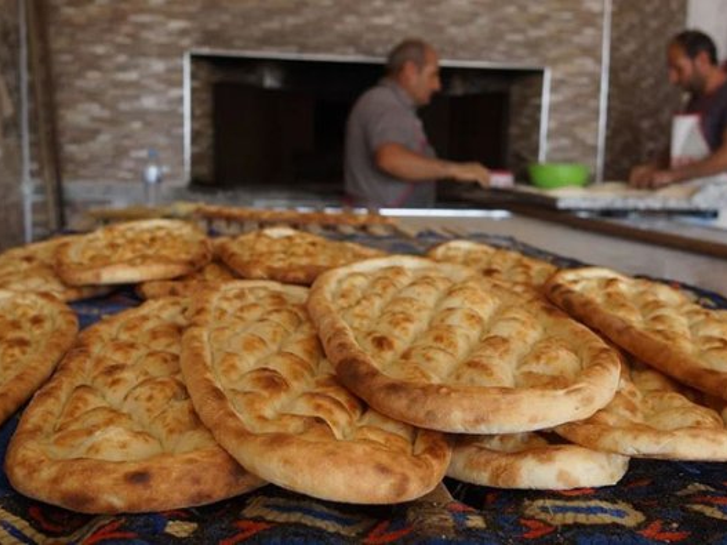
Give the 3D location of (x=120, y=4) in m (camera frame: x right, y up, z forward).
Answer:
(-2.42, 2.67, 8.27)

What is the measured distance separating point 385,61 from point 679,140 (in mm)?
3468

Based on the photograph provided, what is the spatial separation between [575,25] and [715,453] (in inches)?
336

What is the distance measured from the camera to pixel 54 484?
997 millimetres

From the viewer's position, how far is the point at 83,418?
1146mm

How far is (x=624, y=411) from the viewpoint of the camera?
3.84 ft

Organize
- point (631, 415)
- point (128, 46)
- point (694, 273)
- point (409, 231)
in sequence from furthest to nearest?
point (128, 46) → point (409, 231) → point (694, 273) → point (631, 415)

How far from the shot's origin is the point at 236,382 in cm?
118

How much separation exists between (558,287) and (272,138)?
7.70 m

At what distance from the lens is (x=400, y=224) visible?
4.05 metres

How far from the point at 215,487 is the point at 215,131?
7.99m

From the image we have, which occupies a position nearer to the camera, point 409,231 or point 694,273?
point 694,273

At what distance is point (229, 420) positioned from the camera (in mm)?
1038

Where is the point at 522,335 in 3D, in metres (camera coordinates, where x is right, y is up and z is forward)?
(0.26, -0.10, 1.32)

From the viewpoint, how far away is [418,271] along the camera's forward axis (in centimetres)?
175

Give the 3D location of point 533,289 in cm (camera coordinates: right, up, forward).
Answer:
(37, -4, 177)

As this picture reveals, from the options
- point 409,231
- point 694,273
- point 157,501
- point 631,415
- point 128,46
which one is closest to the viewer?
point 157,501

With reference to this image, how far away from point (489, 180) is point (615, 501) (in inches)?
202

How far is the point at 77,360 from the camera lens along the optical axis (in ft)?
4.44

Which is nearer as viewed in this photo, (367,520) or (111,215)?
(367,520)

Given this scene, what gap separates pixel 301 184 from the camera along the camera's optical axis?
9223mm

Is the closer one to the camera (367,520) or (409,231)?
(367,520)

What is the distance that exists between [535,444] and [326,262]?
3.77 feet
